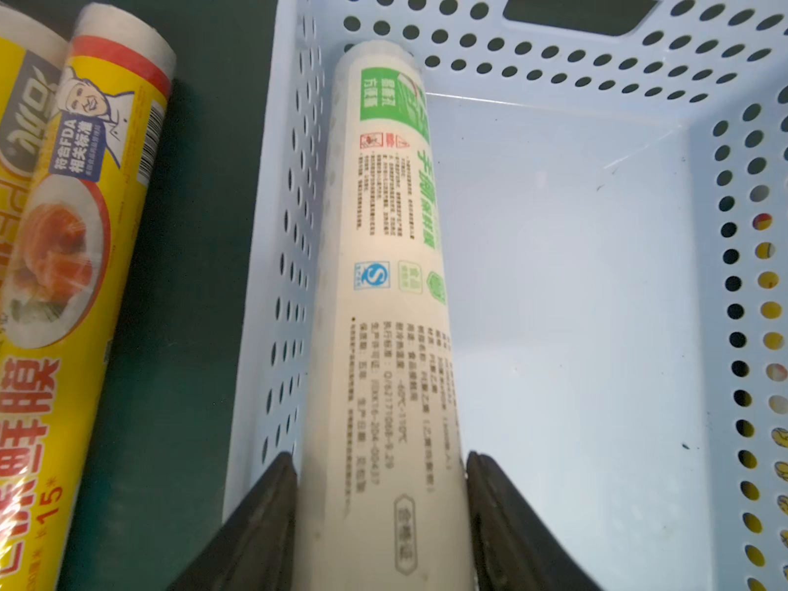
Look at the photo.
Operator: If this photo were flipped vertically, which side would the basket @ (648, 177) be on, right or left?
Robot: right
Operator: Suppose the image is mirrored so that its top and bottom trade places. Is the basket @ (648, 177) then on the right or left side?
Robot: right
